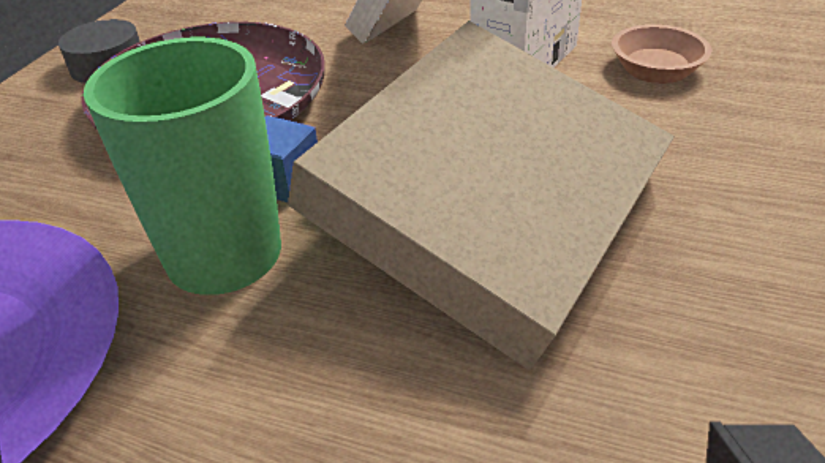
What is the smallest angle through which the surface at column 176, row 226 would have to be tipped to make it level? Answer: 86 degrees
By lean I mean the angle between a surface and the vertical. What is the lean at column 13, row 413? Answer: 68 degrees
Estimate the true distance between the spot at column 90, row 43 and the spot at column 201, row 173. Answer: 285 mm
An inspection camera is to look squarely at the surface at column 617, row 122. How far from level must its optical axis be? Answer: 73 degrees
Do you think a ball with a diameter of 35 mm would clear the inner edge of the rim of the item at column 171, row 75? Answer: Yes
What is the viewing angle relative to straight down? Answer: 48 degrees
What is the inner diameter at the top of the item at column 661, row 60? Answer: 58 mm
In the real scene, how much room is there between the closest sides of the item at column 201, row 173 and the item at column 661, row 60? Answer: 262 mm
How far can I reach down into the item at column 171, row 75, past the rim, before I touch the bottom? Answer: 104 mm
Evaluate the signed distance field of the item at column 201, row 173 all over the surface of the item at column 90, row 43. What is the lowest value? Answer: 194 mm
